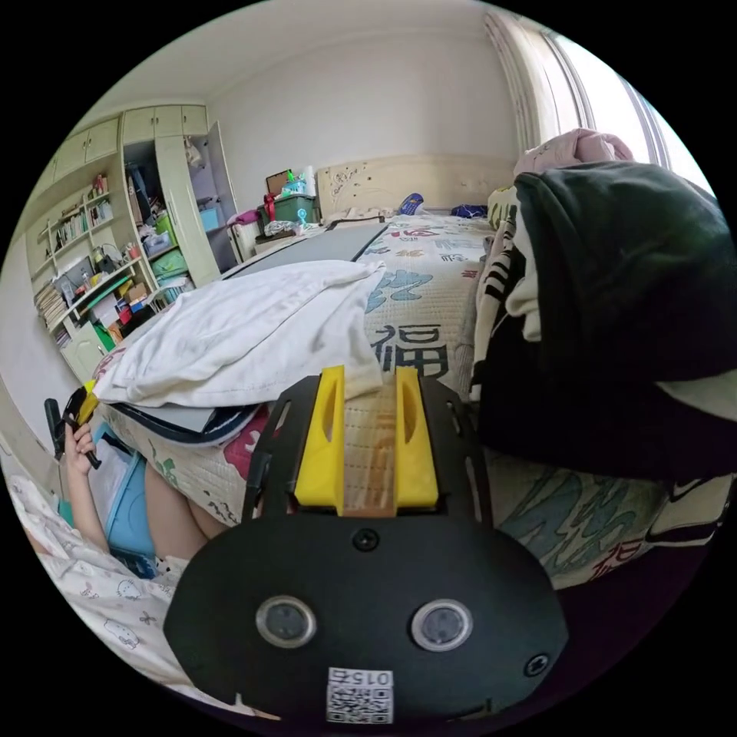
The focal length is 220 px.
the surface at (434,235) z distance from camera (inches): 46.1
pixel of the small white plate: not in view
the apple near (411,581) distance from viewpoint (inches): not in frame
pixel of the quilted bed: (430,338)
